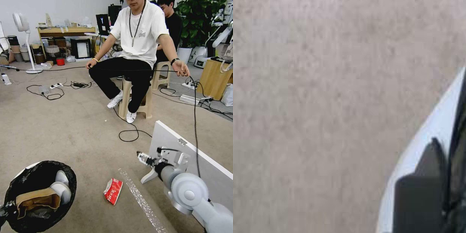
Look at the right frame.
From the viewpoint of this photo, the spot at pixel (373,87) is 0.53 meters away.
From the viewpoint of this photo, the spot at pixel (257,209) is 0.45 meters away.
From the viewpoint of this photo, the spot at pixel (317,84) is 0.53 meters away.
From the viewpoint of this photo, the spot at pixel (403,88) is 0.54 meters away.
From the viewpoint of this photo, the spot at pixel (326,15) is 0.58 meters away.
